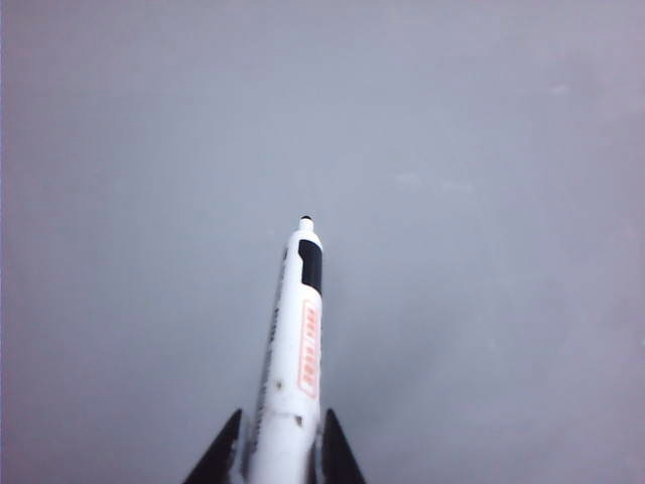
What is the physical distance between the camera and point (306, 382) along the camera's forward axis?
0.360ft

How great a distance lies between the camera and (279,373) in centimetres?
11.0

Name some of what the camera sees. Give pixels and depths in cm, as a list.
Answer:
- marker pen (291, 372): 11.0 cm

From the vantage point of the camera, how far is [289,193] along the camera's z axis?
10.35 inches
